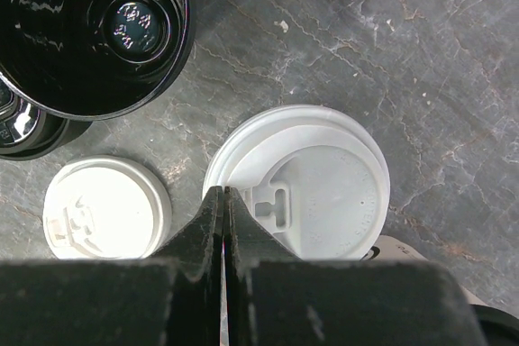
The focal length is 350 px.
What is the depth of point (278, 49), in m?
0.25
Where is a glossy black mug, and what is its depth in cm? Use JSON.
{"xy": [81, 15], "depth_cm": 20.7}
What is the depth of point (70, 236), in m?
0.25
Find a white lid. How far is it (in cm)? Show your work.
Pixel: (107, 206)
Edge pixels: (44, 207), (169, 207)
Size in pixels = 169 - 44 = 125 px
Physical size: about 8.9 cm
Distance = focal length * physical size / size in pixels = 350 * 8.9 / 125 = 24.9 cm
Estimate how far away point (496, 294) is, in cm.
30.3
